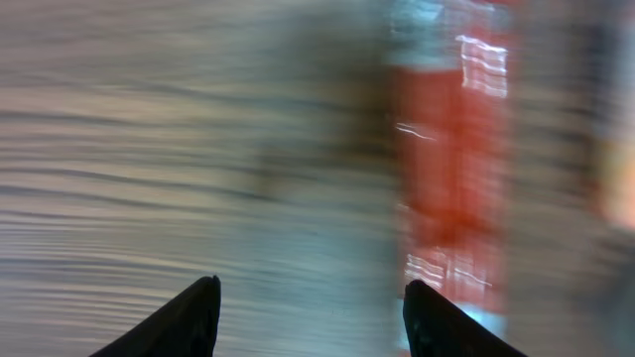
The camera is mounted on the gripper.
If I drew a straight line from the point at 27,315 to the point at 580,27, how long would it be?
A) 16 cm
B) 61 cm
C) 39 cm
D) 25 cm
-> D)
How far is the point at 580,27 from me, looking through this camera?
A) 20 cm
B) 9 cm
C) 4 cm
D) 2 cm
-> B)
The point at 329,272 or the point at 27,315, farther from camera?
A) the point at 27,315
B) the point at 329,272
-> A)
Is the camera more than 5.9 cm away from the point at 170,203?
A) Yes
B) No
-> A)
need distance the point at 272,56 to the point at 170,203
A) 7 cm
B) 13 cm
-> A)
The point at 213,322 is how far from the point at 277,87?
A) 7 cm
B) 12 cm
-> A)
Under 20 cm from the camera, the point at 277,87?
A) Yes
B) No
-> A)
